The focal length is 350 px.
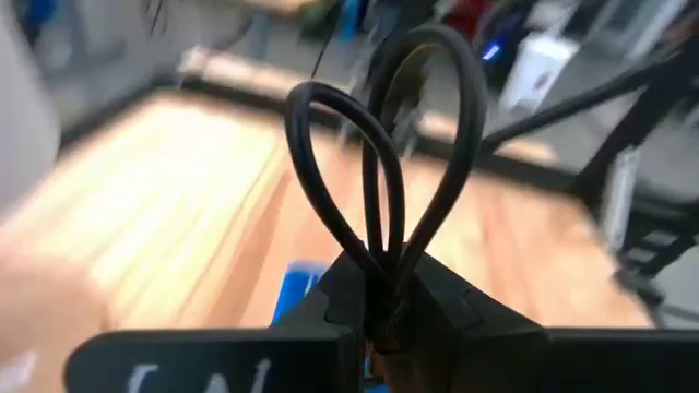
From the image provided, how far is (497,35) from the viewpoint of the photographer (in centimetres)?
398.9

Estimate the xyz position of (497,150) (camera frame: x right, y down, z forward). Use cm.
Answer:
(26.2, -9.0, 63.7)

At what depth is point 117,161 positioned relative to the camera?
1.405 ft

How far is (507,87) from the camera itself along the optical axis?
137.04 inches

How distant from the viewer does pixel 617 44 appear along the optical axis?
395.2cm

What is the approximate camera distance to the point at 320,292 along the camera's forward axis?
73 millimetres

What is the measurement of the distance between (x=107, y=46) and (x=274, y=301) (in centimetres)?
327.7

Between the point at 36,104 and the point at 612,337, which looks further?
the point at 36,104

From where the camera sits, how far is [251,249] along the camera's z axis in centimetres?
37.0

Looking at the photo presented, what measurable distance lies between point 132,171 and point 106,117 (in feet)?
0.43

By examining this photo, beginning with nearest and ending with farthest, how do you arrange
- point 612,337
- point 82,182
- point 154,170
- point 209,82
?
point 612,337, point 82,182, point 154,170, point 209,82

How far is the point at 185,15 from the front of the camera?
2693 mm

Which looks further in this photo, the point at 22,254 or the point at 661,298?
the point at 661,298

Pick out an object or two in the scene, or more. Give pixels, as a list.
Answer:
- black USB cable (381,164)

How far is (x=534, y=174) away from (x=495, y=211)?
0.14m

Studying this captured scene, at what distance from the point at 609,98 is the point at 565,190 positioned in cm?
16.6

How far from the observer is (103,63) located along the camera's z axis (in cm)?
255.2

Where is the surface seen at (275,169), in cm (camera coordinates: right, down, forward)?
(-10.5, -4.2, 48.4)
